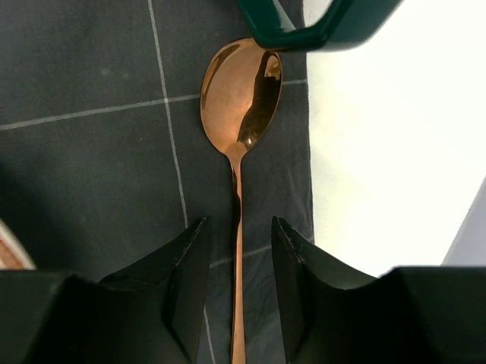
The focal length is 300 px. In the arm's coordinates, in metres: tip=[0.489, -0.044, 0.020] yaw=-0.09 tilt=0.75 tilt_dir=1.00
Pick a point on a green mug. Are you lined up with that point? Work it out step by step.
Green mug: pixel (319, 26)
Going straight down, the gripper lands at: (234, 217)
Error right in the picture ≈ -0.011 m, ignoring height (the point only appears right of the landing spot because of the viewpoint)
Error up in the picture ≈ 0.070 m
Picture right, in the arm's axes = (cos(yaw), sin(yaw)) = (cos(-0.09), sin(-0.09)) = (0.996, -0.090)
Picture up, in the arm's axes = (-sin(yaw), cos(yaw)) = (0.090, 0.996)
Move = error right × picture right + error up × picture up = -0.011 × (0.996, -0.090) + 0.070 × (0.090, 0.996) = (-0.005, 0.071) m
Target = tip + move = (0.489, -0.044) + (-0.005, 0.071) = (0.484, 0.027) m
Length of the move = √((-0.005)² + 0.071²) = 0.071 m
Lined up (within 0.02 m)? 0.071 ≥ 0.02, so no
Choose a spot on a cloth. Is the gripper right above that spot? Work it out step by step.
Cloth: pixel (92, 152)
Going straight down, the gripper lands at: (234, 217)
Error right in the picture ≈ -0.065 m
Error up in the picture ≈ 0.037 m
Picture right, in the arm's axes = (cos(yaw), sin(yaw)) = (cos(-0.09), sin(-0.09)) = (0.996, -0.090)
Picture up, in the arm's axes = (-sin(yaw), cos(yaw)) = (0.090, 0.996)
Move = error right × picture right + error up × picture up = -0.065 × (0.996, -0.090) + 0.037 × (0.090, 0.996) = (-0.061, 0.043) m
Target = tip + move = (0.489, -0.044) + (-0.061, 0.043) = (0.428, -0.001) m
Length of the move = √((-0.061)² + 0.043²) = 0.075 m
Lined up (within 0.02 m)? 0.075 ≥ 0.02, so no
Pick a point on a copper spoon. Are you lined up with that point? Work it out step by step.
Copper spoon: pixel (241, 91)
Going straight down, the gripper lands at: (234, 217)
Error right in the picture ≈ 0.001 m
Error up in the picture ≈ 0.063 m
Picture right, in the arm's axes = (cos(yaw), sin(yaw)) = (cos(-0.09), sin(-0.09)) = (0.996, -0.090)
Picture up, in the arm's axes = (-sin(yaw), cos(yaw)) = (0.090, 0.996)
Move = error right × picture right + error up × picture up = 0.001 × (0.996, -0.090) + 0.063 × (0.090, 0.996) = (0.007, 0.063) m
Target = tip + move = (0.489, -0.044) + (0.007, 0.063) = (0.496, 0.019) m
Length of the move = √(0.007² + 0.063²) = 0.063 m
Lined up (within 0.02 m)? 0.063 ≥ 0.02, so no
